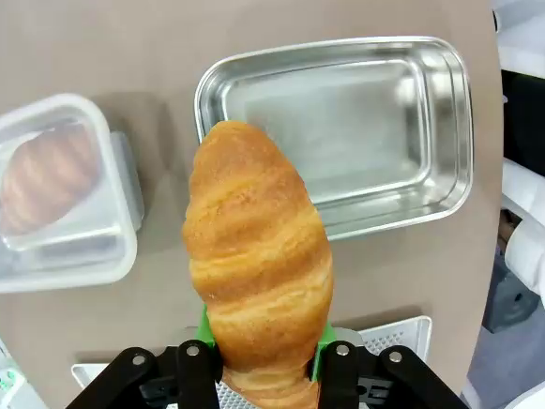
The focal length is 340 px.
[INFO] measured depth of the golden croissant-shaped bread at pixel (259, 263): 10.0 cm
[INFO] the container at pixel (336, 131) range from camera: 25.7 cm
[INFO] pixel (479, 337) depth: 153.5 cm
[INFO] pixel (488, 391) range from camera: 173.3 cm
